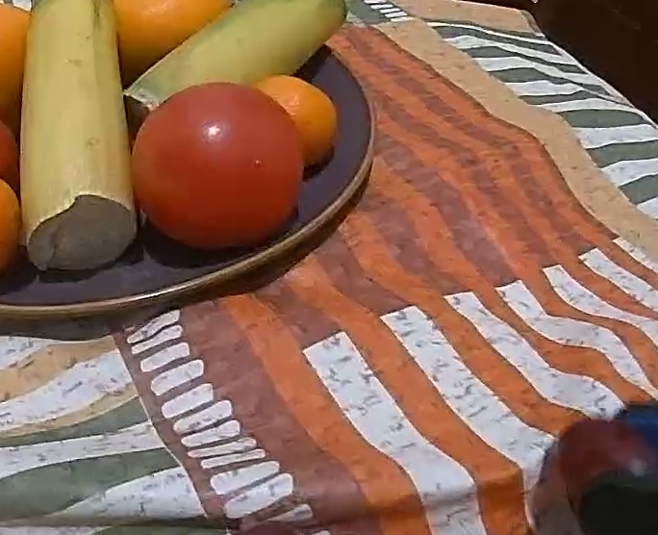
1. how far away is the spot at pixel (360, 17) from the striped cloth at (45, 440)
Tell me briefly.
Roughly 28.2 centimetres.
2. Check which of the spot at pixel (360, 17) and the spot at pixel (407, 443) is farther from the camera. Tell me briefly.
The spot at pixel (360, 17), I'd say.
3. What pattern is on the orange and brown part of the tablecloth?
Wavy stripes
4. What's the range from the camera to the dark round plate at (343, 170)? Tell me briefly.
Close to 19.4 centimetres.
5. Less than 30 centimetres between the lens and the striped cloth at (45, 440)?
Yes
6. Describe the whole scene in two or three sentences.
A dark round plate with a lighter rim holds a large red tomato, small orange fruits and yellow-green pieces of produce. It sits on a table covered with a patterned cloth in orange, brown, white, green and tan. A blurry dark object shows at the lower right corner.
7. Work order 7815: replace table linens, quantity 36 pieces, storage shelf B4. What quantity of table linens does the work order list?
36 pieces
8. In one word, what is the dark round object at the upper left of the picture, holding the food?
Plate
